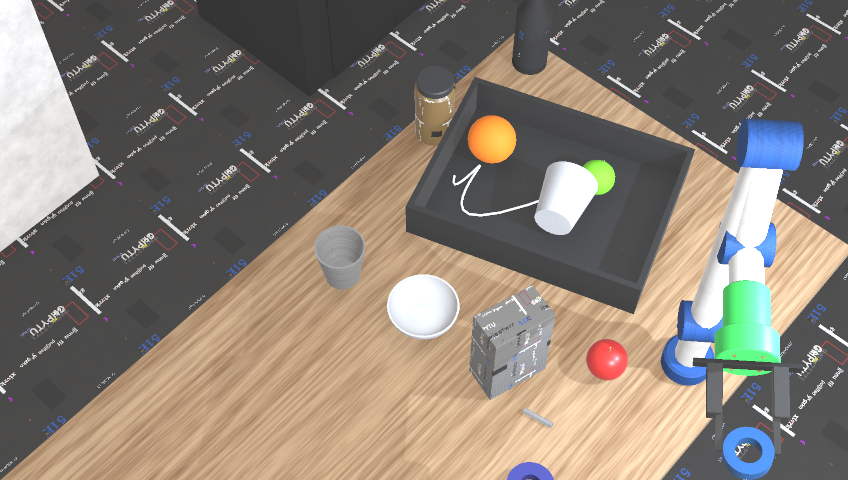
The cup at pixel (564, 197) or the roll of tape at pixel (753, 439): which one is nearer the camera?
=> roll of tape
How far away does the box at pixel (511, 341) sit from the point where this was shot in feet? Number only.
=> 6
